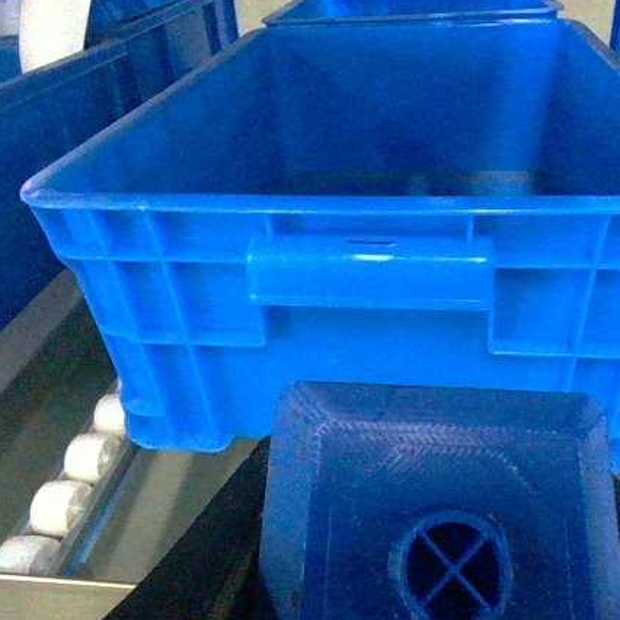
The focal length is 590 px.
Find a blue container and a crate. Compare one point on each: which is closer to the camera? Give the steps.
Blue container: at (384, 549), depth ≈ 6.3 cm
Crate: at (294, 259), depth ≈ 24.5 cm
Comparison: 6.3 < 24.5
Answer: blue container
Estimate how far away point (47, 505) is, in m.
0.337
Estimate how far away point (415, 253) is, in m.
0.238
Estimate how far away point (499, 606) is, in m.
0.061
